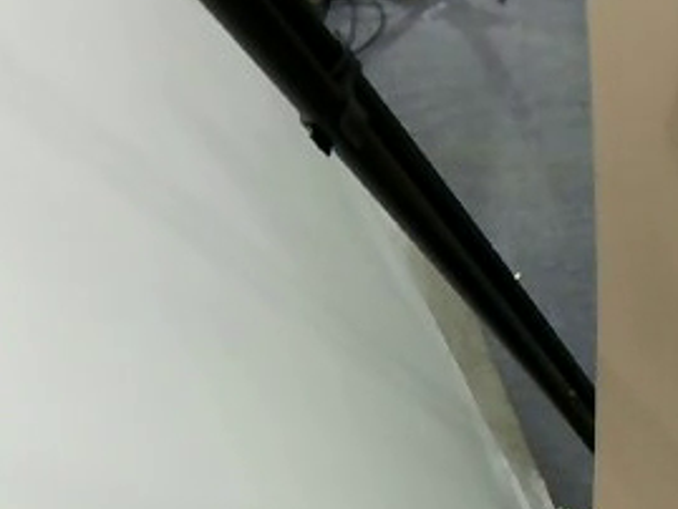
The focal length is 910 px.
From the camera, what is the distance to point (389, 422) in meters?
1.045

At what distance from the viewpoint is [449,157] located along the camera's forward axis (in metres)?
1.794

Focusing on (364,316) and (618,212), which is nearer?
(618,212)

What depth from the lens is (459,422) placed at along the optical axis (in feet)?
4.429

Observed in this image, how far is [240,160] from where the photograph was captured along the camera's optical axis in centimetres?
110.7

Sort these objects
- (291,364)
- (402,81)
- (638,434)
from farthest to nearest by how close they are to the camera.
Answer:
1. (402,81)
2. (291,364)
3. (638,434)

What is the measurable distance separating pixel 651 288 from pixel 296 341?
405 mm

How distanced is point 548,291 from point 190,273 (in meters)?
0.961

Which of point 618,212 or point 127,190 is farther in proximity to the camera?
point 127,190

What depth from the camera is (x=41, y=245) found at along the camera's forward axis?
22.88 inches

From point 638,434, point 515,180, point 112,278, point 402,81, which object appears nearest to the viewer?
point 638,434

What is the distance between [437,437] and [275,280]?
35.6 cm

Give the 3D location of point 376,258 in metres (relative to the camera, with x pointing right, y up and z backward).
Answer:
(0.063, -0.006, -1.514)

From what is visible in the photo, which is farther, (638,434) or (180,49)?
(180,49)

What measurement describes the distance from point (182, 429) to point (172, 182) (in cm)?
30.6

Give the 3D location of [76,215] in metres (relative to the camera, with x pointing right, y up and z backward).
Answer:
(-0.191, 0.029, -0.648)

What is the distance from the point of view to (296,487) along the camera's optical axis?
74.0 cm

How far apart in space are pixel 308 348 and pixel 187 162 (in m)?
0.229

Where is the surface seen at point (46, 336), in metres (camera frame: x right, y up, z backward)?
(-0.176, -0.049, -0.531)

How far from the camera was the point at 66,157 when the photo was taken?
26.81 inches

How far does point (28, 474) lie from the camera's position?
1.498ft

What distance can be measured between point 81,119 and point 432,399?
28.13 inches

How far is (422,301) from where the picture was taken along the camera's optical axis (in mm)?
1632
